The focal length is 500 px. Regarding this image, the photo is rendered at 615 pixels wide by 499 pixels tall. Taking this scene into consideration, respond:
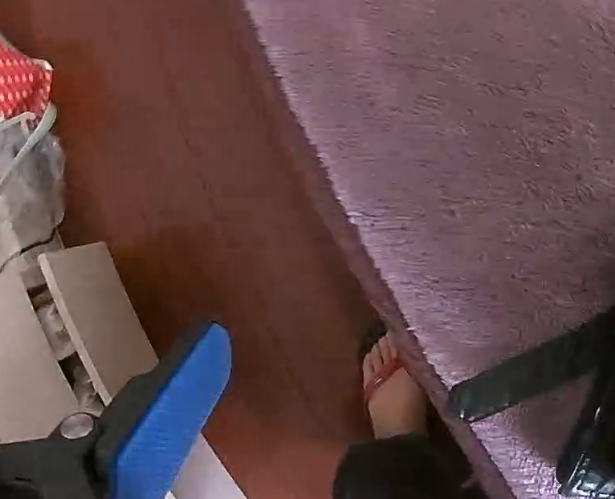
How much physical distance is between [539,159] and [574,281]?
0.251 feet

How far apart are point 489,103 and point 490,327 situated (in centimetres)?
13.4

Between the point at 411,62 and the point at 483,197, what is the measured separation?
9.1 centimetres

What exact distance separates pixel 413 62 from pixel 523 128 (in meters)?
0.08

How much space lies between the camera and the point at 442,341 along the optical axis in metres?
0.28

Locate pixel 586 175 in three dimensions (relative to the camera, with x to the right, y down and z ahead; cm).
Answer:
(16.1, -4.0, 24.8)

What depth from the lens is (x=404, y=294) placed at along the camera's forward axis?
0.28 m

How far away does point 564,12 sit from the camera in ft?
0.78

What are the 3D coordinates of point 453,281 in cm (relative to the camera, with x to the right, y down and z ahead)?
(8.4, 2.0, 27.7)

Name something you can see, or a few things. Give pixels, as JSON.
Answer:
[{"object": "black strap", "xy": [530, 376]}]

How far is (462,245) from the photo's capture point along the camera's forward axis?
273 mm

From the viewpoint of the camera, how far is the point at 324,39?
0.28 metres

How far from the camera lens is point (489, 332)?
27.4 centimetres

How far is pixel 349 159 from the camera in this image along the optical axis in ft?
0.93

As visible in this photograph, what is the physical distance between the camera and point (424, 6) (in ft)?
0.85
